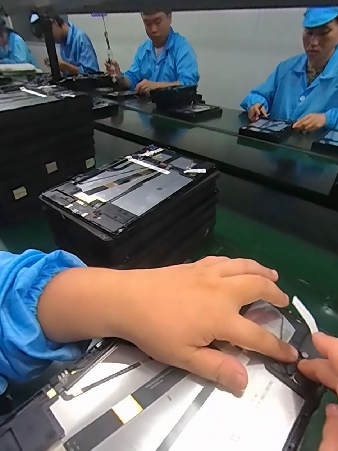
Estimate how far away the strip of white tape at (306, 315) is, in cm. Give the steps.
Edge pixels: (293, 296), (316, 332)
Physical size: about 3.0 cm
Apparent size = sqrt((316 - 293)^2 + (332 - 296)^2) = 43 px
Focal length: about 270 px
Distance from the camera = focal length * physical size / apparent size = 270 * 3.0 / 43 = 18.8 cm
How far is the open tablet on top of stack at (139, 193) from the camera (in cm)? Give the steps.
Edge pixels: (71, 220), (209, 162)
Physical size: about 22.9 cm
Apparent size = sqrt((209 - 71)^2 + (220 - 162)^2) = 150 px
Distance from the camera = focal length * physical size / apparent size = 270 * 22.9 / 150 = 41.2 cm
